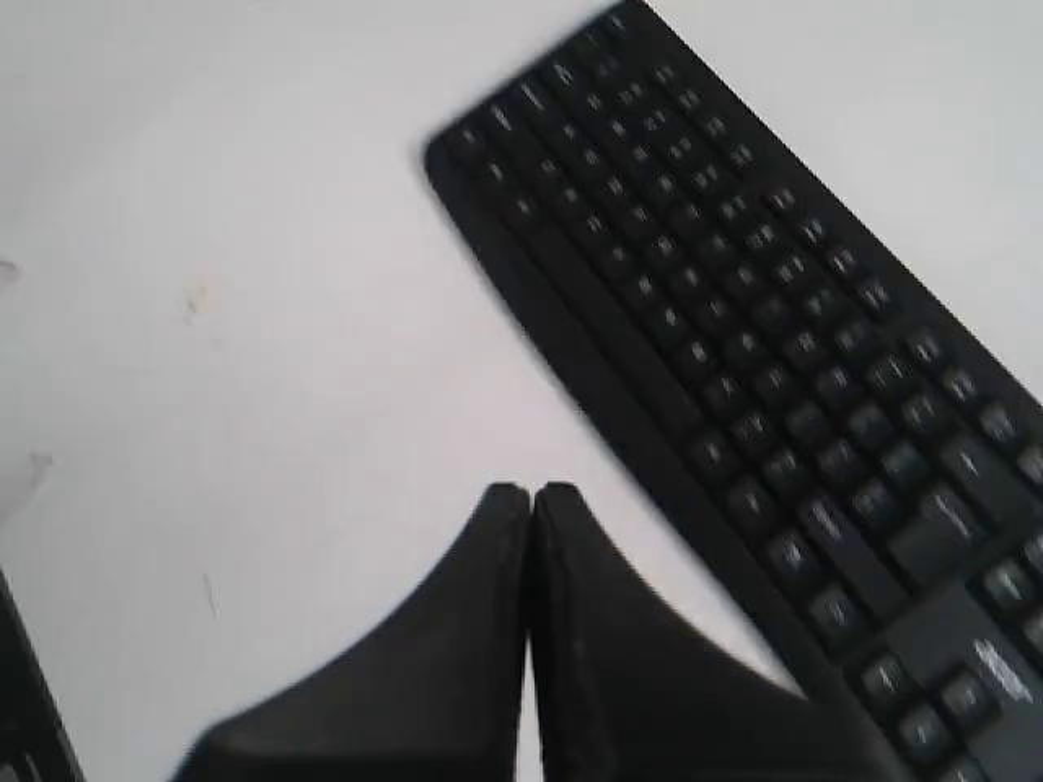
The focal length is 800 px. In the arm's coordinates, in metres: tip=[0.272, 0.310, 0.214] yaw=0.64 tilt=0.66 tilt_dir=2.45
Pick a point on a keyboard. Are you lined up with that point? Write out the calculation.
Keyboard: pixel (823, 432)
Going straight down, the gripper lands at: (606, 590)
Error right in the image ≈ 0.087 m
Error up in the image ≈ 0.061 m
Image right, in the arm's axes = (cos(yaw), sin(yaw)) = (cos(0.64), sin(0.64)) = (0.802, 0.597)
Image up, in the arm's axes = (-sin(yaw), cos(yaw)) = (-0.597, 0.802)
Move = error right * image right + error up * image up = 0.087 * (0.802, 0.597) + 0.061 * (-0.597, 0.802) = (0.033, 0.101) m
Target = tip + move = (0.272, 0.310) + (0.033, 0.101) = (0.305, 0.411) m
Distance to move = sqrt(0.033^2 + 0.101^2) = 0.106 m
Lined up (within 0.02 m)? 0.106 >= 0.02, so no
